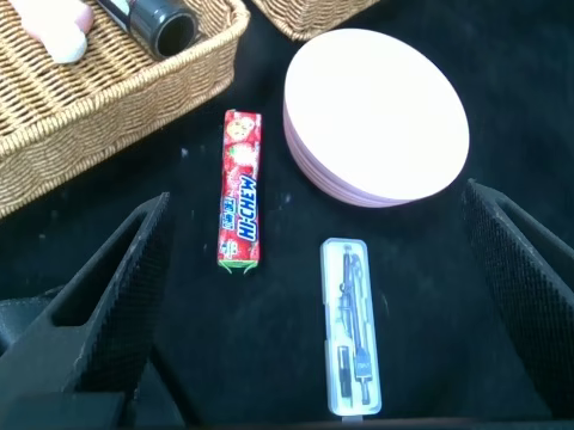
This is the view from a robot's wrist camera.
<question>How far away from the viewer does the spot at pixel 380,203 sit? Reply in plain English.</question>
<answer>Looks like 11.0 inches.</answer>
<question>Find the depth of the spot at pixel 500,176. Reply in plain English.</question>
<answer>Depth: 15.3 inches.</answer>
<question>The spot at pixel 395,352 is how far from the camera? Reply in plain English.</question>
<answer>Looks like 11.4 inches.</answer>
<question>How far is the spot at pixel 95,99 from where the picture was taken? Reply in plain English.</question>
<answer>That's 9.1 inches.</answer>
